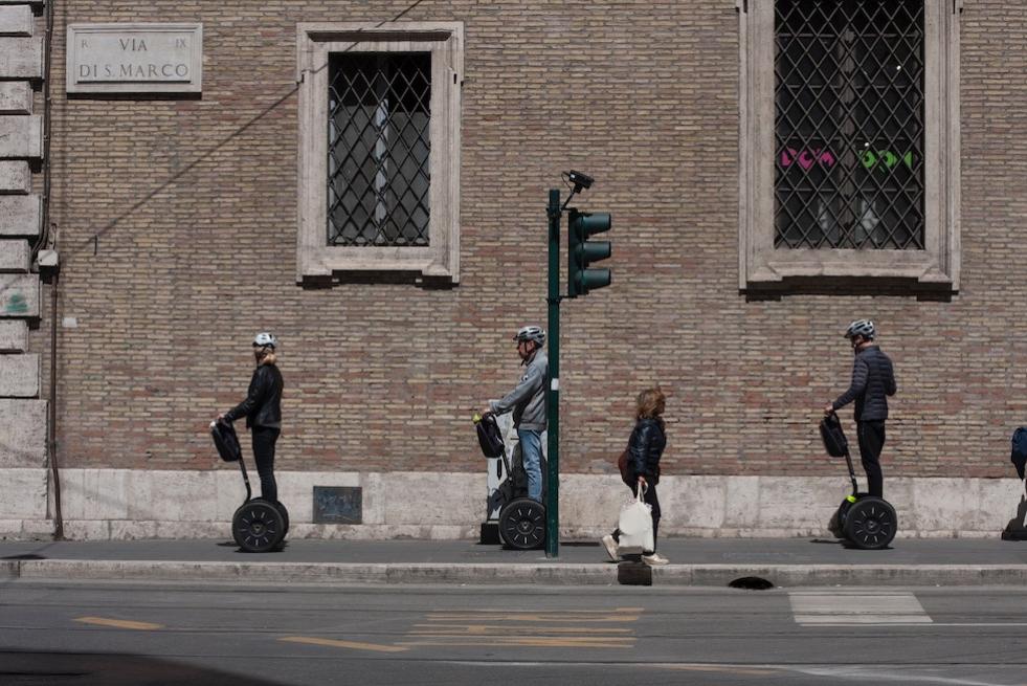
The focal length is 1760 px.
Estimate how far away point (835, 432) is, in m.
15.727
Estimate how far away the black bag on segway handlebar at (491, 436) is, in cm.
1573.4
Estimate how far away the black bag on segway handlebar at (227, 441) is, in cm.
1564.8
